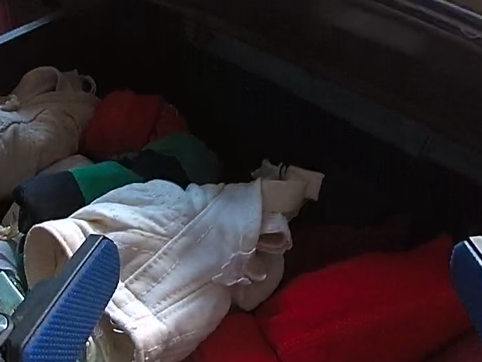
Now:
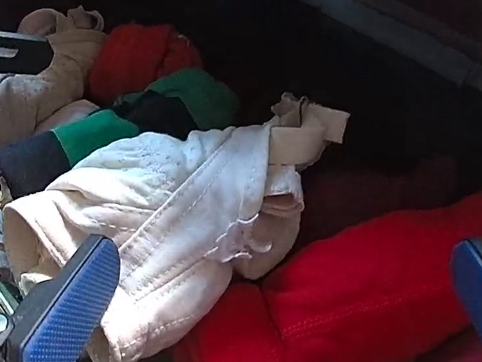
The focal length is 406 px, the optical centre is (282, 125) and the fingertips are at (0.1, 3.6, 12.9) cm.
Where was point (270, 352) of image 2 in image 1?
out of view
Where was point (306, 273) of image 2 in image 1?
[296, 298]
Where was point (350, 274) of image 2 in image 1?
[335, 299]
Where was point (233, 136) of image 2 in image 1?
[226, 188]
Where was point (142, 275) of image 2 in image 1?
[161, 290]
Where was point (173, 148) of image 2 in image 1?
[182, 192]
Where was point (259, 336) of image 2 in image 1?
[257, 353]
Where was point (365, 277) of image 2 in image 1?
[349, 300]
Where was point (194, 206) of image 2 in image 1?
[202, 238]
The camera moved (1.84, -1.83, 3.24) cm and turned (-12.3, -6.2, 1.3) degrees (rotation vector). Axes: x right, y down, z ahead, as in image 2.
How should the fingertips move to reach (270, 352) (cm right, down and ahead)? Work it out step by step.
Same point in image 1: out of view, so can't triangulate
Depth ≈ 13.5 cm
Right of the camera ≈ -0.4 cm
Down from the camera ≈ 8.5 cm
Offset = (right, down, depth) − fingertips = (-0.4, 8.5, 13.5) − (0.1, 3.6, 12.9) = (-0.5, 4.9, 0.6) cm
Between the fingers? no
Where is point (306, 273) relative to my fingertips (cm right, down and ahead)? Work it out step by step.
Same point in image 1: (296, 298)
Lens distortion: too large to triangulate
Depth ≈ 15.9 cm
Right of the camera ≈ 1.0 cm
Down from the camera ≈ 6.1 cm
Offset = (right, down, depth) − fingertips = (1.0, 6.1, 15.9) − (0.1, 3.6, 12.9) = (0.9, 2.5, 3.0) cm
Between the fingers? no
